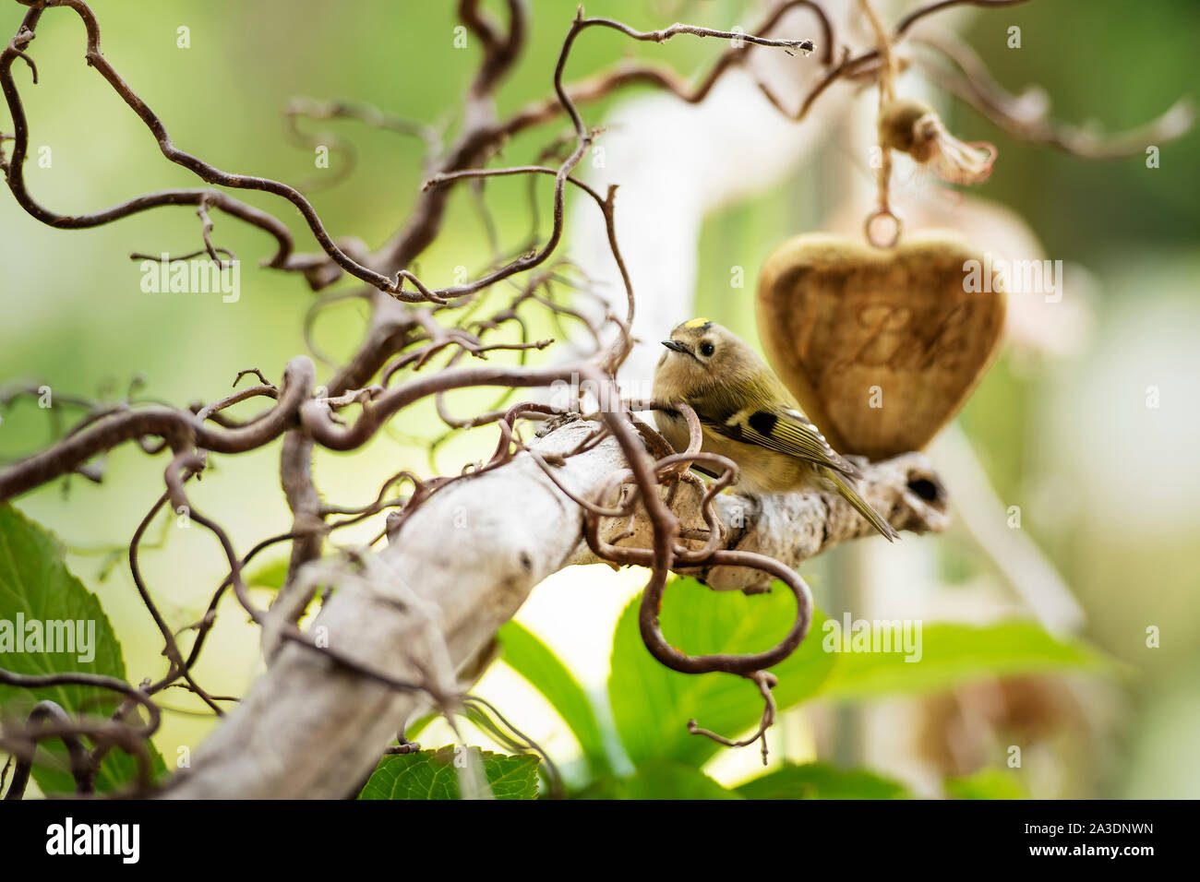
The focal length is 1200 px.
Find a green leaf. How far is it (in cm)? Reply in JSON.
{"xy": [951, 659], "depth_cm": 41.4}
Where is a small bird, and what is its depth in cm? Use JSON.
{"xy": [748, 419], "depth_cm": 32.4}
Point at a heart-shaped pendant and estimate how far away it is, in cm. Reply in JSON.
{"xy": [880, 334], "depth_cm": 33.4}
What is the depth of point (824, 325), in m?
0.332
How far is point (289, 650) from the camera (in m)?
0.205
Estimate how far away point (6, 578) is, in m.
0.272
